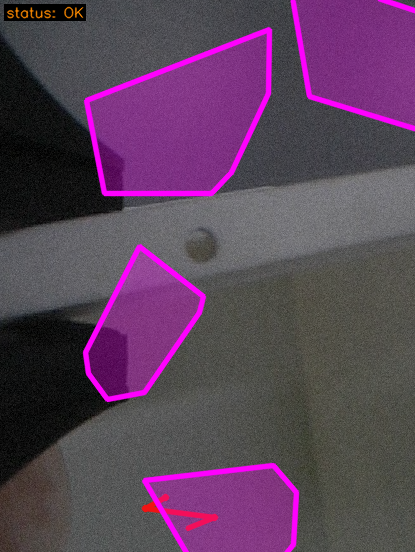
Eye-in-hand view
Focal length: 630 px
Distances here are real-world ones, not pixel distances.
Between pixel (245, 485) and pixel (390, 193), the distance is 27.5 centimeters.
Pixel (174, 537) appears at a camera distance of 33.5 centimeters.
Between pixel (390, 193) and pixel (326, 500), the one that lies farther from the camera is pixel (326, 500).
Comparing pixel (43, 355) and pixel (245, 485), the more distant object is pixel (245, 485).
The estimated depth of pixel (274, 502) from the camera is 35.6 centimeters.
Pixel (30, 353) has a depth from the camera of 8.5 centimeters.
